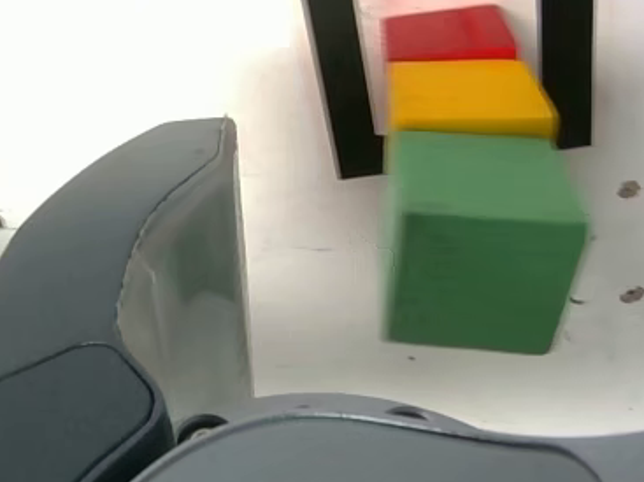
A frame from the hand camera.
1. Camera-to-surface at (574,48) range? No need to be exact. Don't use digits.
Twenty-five centimetres
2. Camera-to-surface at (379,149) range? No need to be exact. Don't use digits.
Twenty-eight centimetres
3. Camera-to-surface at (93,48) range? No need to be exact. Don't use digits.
Twenty-six centimetres
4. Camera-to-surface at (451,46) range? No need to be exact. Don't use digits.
Twenty-two centimetres
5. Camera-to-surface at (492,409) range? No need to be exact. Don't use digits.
Thirty-seven centimetres
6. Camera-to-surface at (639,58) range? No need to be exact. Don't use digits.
Twenty-five centimetres
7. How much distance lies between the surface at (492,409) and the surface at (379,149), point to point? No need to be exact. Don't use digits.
Sixteen centimetres
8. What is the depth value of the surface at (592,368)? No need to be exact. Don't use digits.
Thirty-five centimetres
